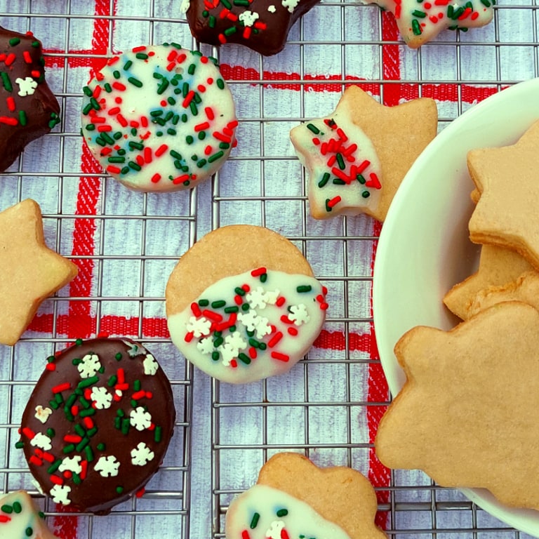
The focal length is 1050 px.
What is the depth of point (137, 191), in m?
0.41
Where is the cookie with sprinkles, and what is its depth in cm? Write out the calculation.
Position in the image: (97, 423)
Endpoints: (67, 505), (129, 340)
Size in pixels = sqrt((129 - 67)^2 + (505 - 340)^2) = 176 px
True size ≈ 6.5 cm
Depth = focal length * true size / size in pixels = 1050 * 6.5 / 176 = 38.8 cm
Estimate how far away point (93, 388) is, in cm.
38.6
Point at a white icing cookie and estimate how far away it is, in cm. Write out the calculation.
Position in the image: (251, 325)
Endpoints: (176, 345), (325, 303)
Size in pixels = sqrt((325 - 176)^2 + (345 - 303)^2) = 155 px
True size ≈ 5.7 cm
Depth = focal length * true size / size in pixels = 1050 * 5.7 / 155 = 38.6 cm
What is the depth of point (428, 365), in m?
0.34
